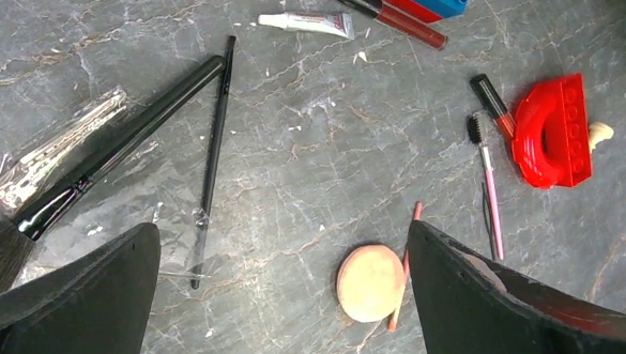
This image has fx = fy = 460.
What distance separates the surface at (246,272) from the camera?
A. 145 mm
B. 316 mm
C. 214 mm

B

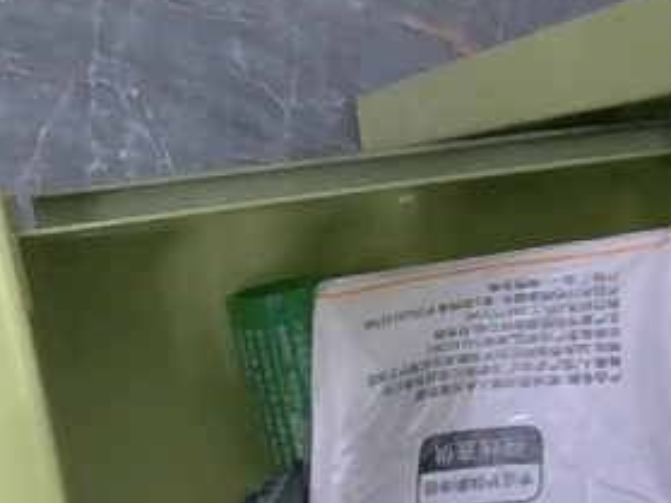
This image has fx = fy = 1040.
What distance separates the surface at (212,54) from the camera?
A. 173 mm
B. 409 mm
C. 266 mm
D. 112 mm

C

